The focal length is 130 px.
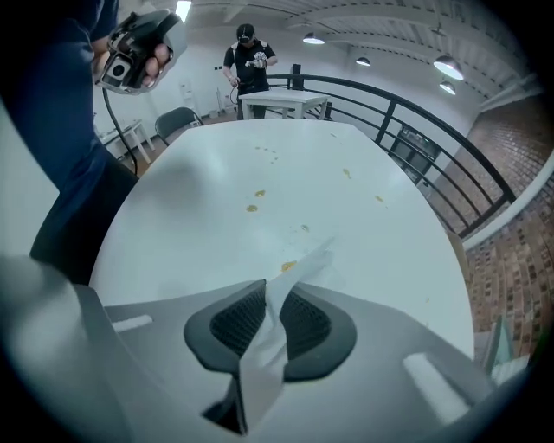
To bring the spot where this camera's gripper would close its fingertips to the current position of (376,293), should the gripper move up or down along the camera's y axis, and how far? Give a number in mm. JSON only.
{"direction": "down", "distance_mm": 21}

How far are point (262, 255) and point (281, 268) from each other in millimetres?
22

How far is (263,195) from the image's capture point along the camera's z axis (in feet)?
0.544

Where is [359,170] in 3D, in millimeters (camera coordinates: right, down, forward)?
(150, -78, 201)

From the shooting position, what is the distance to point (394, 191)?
17.2 centimetres

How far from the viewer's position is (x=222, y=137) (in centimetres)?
28.9

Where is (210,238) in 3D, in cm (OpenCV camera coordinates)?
(-6.8, 2.5, 13.1)

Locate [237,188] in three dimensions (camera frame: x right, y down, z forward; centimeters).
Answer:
(-5.1, -3.7, 17.4)

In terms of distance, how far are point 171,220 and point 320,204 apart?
19.2cm

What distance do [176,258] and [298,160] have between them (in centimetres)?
22.4

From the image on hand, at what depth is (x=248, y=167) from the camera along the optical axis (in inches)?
7.97

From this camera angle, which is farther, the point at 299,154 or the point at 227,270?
the point at 299,154

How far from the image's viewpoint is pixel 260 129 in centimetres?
30.7

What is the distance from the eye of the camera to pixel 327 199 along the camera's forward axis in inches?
6.33

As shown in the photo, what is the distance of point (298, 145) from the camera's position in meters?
0.248

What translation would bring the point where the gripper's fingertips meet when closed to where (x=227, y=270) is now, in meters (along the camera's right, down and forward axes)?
(-0.037, -0.002, 0.005)

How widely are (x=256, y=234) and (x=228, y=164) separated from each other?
0.475 ft

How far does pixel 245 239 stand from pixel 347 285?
0.354 feet

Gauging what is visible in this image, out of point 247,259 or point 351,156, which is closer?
point 247,259

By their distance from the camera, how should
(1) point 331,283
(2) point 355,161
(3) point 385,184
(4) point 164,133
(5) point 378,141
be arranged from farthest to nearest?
(5) point 378,141 → (4) point 164,133 → (2) point 355,161 → (3) point 385,184 → (1) point 331,283

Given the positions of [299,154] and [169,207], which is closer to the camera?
[169,207]

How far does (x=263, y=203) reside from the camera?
0.516 feet

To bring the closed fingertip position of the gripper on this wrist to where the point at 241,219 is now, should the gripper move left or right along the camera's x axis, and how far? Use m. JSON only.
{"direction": "left", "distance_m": 0.031}

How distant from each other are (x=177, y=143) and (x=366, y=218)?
0.470 metres

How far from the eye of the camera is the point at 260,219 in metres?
0.144

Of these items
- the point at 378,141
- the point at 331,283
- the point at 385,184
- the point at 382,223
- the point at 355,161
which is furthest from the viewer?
the point at 378,141

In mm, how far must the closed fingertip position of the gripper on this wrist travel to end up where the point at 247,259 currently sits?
25
